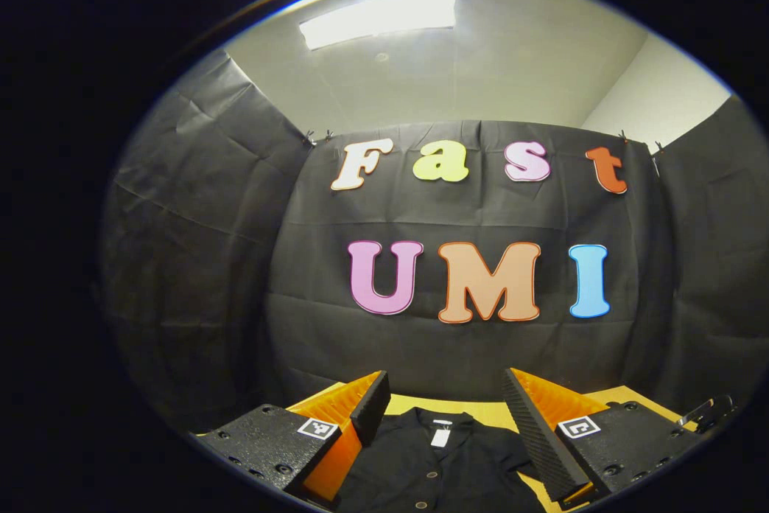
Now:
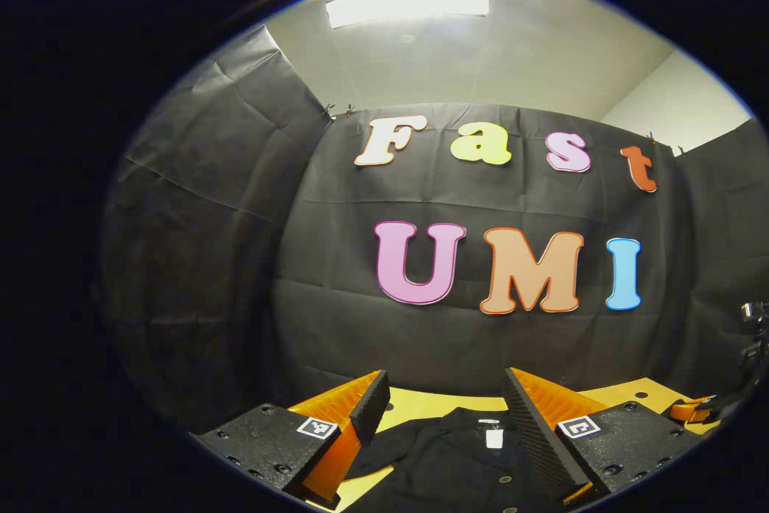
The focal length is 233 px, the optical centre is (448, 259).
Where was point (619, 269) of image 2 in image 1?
[582, 276]
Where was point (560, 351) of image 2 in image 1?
[523, 359]
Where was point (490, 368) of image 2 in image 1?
[455, 373]
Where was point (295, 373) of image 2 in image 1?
[284, 375]
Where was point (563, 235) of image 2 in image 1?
[518, 246]
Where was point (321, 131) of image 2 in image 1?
[303, 158]
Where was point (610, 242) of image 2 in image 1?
[572, 249]
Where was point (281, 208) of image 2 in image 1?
[270, 231]
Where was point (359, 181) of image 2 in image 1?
[335, 205]
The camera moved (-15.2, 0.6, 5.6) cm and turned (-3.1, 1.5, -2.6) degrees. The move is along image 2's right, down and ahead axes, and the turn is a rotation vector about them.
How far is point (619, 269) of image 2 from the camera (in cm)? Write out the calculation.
Same point in image 1: (582, 276)
Lens distortion: too large to triangulate
Estimated depth ≈ 61.2 cm
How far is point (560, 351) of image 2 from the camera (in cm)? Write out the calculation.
Same point in image 1: (523, 359)
Lens distortion: too large to triangulate
Estimated depth ≈ 63.6 cm
